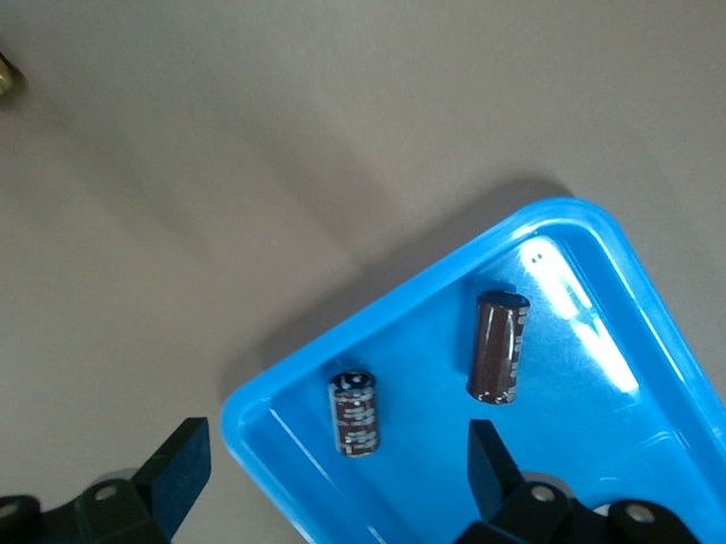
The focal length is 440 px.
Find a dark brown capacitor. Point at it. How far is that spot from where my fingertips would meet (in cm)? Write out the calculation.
Where the fingertips would meet: pixel (339, 442), depth ≈ 16.4 cm
Dark brown capacitor: pixel (503, 311), depth ≈ 23.9 cm
Ahead = object depth - fingertip depth = 23.9 - 16.4 = 7.5 cm
Right of the fingertips ≈ 8.5 cm
Down from the fingertips ≈ -4.4 cm
Total distance = √(ahead² + right² + down²) = √(7.5² + 8.5² + (-4.4)²) = 12.2 cm
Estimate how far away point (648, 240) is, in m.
0.249
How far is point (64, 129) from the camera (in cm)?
26.0
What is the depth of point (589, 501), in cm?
29.9
